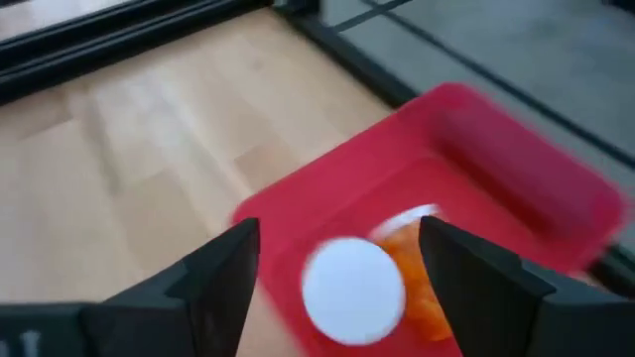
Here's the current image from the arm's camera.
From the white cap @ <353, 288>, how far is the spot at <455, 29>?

roughly 1.987 m

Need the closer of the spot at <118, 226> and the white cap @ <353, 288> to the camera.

The nearer one is the white cap @ <353, 288>.

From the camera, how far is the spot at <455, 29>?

Around 1.768 m.

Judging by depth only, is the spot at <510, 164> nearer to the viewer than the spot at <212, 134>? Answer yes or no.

Yes.

